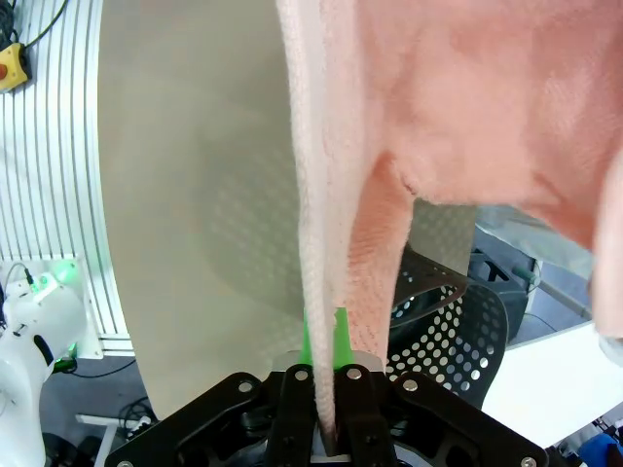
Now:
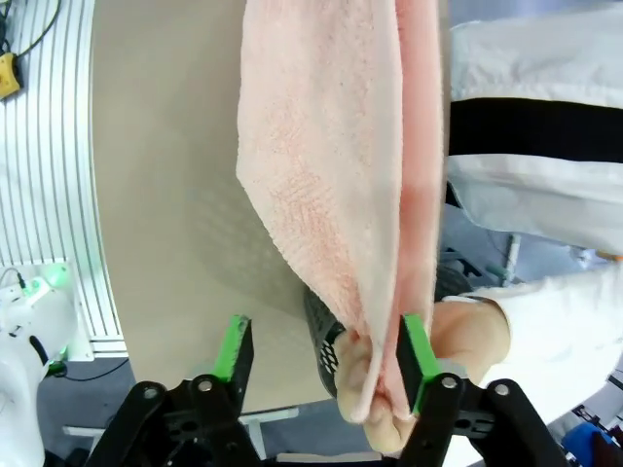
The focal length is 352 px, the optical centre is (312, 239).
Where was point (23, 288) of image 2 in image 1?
[31, 284]
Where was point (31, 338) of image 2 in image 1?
[36, 337]
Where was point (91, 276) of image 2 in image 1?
[101, 274]
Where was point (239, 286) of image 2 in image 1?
[252, 291]
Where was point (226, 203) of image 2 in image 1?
[239, 203]
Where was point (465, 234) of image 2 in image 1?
[493, 235]
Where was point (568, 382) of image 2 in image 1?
[589, 395]
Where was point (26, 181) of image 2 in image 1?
[35, 174]
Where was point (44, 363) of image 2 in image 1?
[48, 363]
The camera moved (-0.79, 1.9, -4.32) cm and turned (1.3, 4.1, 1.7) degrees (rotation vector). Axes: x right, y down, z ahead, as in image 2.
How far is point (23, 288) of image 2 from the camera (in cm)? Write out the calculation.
Same point in image 1: (31, 284)
Lens distortion: too large to triangulate
Depth ≈ 54.2 cm
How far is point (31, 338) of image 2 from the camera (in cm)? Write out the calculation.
Same point in image 1: (36, 337)
Lens distortion: too large to triangulate
Depth ≈ 45.6 cm
